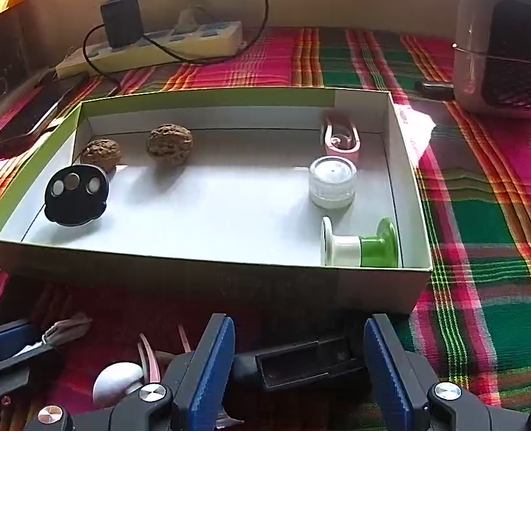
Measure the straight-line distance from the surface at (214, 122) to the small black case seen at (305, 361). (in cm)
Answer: 19.0
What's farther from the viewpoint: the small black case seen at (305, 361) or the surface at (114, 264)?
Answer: surface at (114, 264)
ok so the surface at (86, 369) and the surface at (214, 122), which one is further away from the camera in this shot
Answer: surface at (214, 122)
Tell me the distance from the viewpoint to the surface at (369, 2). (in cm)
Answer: 42.3
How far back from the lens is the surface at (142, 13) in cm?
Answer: 46.1
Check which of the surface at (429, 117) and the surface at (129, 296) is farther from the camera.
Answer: surface at (429, 117)
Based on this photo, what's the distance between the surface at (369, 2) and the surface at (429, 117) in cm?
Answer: 27.0
